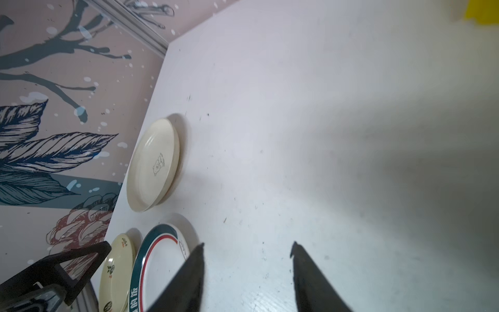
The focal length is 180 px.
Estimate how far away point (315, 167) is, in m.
0.194
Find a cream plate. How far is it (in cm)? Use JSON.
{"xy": [155, 158], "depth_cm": 42.4}
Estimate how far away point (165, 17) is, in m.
0.515
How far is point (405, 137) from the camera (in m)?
0.154
